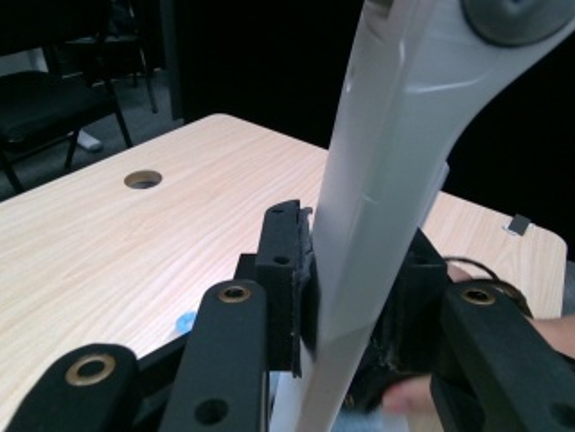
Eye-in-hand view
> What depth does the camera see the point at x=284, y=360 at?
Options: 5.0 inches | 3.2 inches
3.2 inches
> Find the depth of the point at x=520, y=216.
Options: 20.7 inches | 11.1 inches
20.7 inches
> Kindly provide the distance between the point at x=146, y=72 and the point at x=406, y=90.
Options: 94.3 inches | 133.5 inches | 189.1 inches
94.3 inches
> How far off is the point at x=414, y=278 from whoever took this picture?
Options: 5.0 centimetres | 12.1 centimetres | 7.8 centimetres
7.8 centimetres
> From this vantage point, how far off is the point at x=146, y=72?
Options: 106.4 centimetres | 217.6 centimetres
217.6 centimetres
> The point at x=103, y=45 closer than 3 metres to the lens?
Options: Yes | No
Yes
